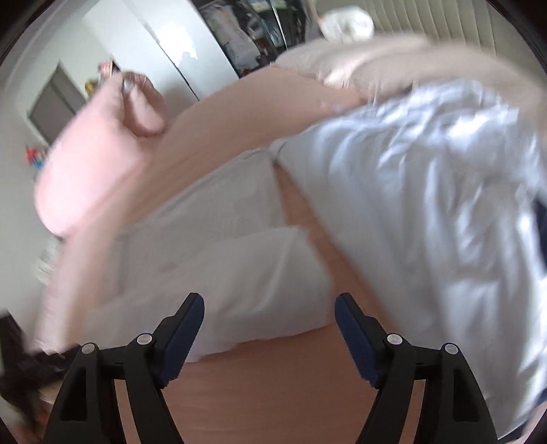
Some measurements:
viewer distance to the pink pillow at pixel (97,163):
56.5 cm.
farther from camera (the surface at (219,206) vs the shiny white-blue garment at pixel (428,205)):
The surface at (219,206).
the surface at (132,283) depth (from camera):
24.9 cm.
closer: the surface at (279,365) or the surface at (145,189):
The surface at (279,365).
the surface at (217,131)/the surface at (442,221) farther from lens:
The surface at (217,131).
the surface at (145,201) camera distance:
40.2 cm.
